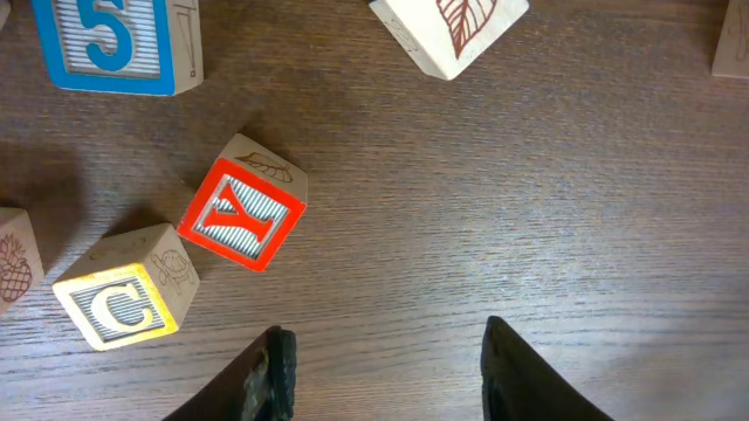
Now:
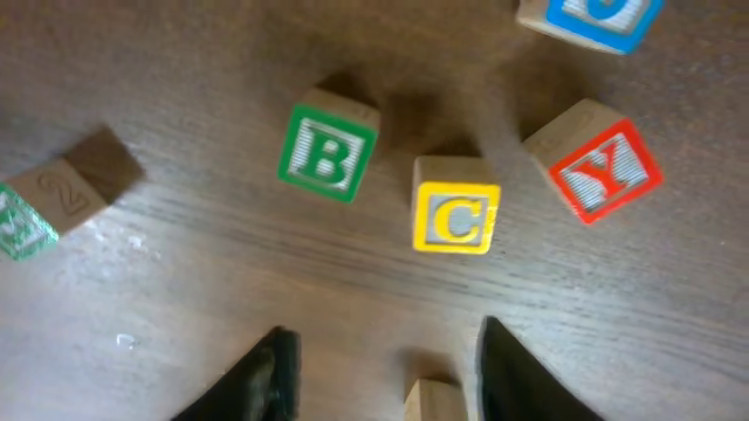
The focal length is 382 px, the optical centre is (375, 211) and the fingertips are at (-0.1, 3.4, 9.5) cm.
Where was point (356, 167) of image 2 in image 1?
out of view
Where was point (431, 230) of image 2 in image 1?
[101, 328]
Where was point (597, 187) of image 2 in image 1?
[246, 233]
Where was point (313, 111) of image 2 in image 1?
out of view
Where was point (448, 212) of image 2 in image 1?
[105, 304]
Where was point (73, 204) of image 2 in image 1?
out of view
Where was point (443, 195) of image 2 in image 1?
[86, 289]
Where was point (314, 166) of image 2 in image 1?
out of view
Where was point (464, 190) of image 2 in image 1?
[103, 277]
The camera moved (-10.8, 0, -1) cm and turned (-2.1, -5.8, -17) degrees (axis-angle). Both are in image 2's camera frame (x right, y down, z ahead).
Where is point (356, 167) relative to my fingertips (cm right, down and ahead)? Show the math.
In image 1: out of view, so can't triangulate
Depth by eye ~ 13.8 cm
Right of the camera = (x - centre x) * depth / focal length = (356 - 375) * 13.8 / 382 = -0.7 cm
Down from the camera = (y - centre y) * depth / focal length = (167 - 211) * 13.8 / 382 = -1.6 cm
From the fingertips = (right, down, depth) - fingertips = (-0.7, -1.6, 13.8) - (-0.1, 3.4, 9.5) = (-0.6, -5.0, 4.3) cm
Between the fingers? no
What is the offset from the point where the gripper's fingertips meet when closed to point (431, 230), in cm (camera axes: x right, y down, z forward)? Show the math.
In image 1: (101, 328)
Lens distortion: small
Corrected for the turn = (101, 328) rotated by (2.1, 5.8, 17) degrees = (139, 233)
Disparity in x = 139 - 431 = -292 px
Pixels from centre = 139 - 375 = -236 px
Depth = (focal length * move right - pixels from centre * move ahead) / disparity = (382 * (-10.8) - (-236) * (-1)) / (-292) = (-4125.6 - 236) / (-292) = -4361.6 / (-292) = 14.9 cm
Right of the camera = (x - centre x) * depth / focal length = (431 - 375) * 14.9 / 382 = 2.2 cm
Down from the camera = (y - centre y) * depth / focal length = (230 - 211) * 14.9 / 382 = 0.7 cm
From the fingertips = (right, down, depth) - fingertips = (2.2, 0.7, 14.9) - (-0.1, 3.4, 9.5) = (2.3, -2.7, 5.4) cm
Between the fingers? no
